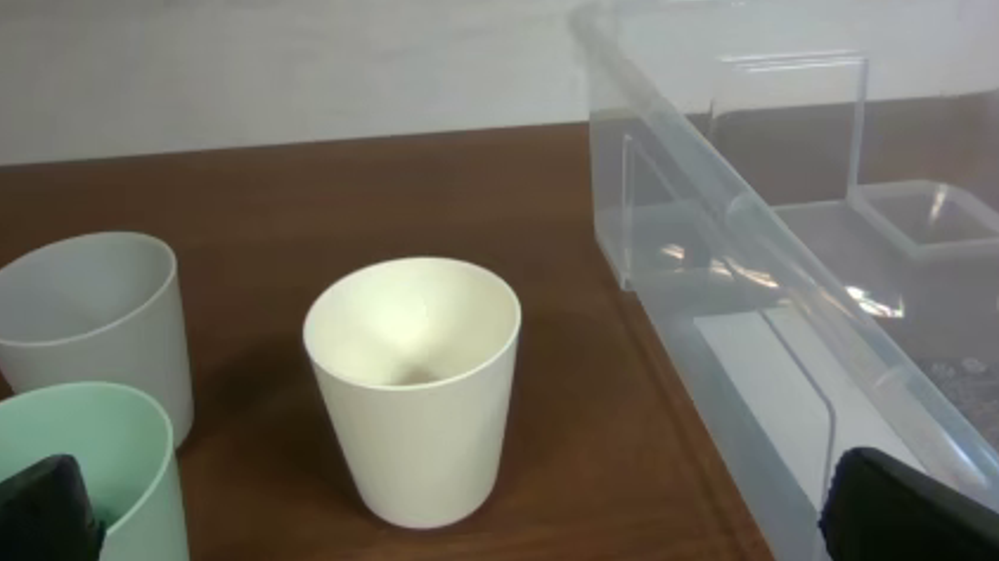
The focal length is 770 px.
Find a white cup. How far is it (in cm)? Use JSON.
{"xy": [410, 325], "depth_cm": 31.5}
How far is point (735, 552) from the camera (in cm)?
28.2
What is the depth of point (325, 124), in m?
0.620
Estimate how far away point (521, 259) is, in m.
0.462
